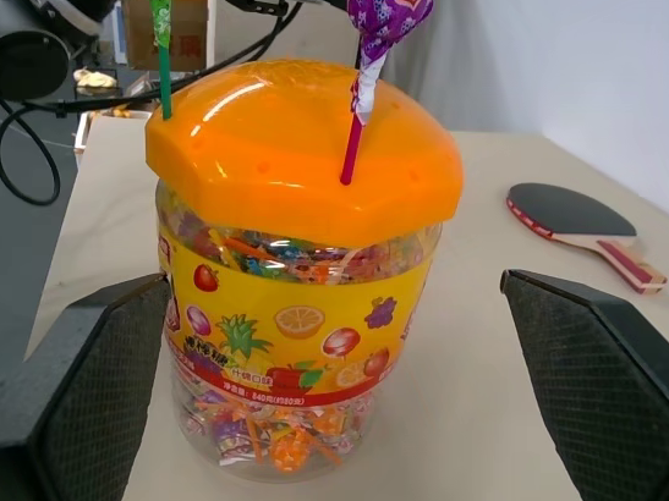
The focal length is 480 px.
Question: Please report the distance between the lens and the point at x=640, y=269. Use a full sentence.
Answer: The scene depth at the point at x=640, y=269 is 483 mm.

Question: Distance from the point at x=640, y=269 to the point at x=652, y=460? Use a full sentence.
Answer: The Euclidean distance from the point at x=652, y=460 to the point at x=640, y=269 measures 497 mm.

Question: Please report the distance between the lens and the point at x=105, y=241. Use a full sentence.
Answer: The point at x=105, y=241 appears at a camera distance of 397 mm.

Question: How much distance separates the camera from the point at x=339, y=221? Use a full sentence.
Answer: The point at x=339, y=221 has a depth from the camera of 161 mm.

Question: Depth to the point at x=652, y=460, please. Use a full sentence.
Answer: The camera's distance to the point at x=652, y=460 comes out to 62 mm.

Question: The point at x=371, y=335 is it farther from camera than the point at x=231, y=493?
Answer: No

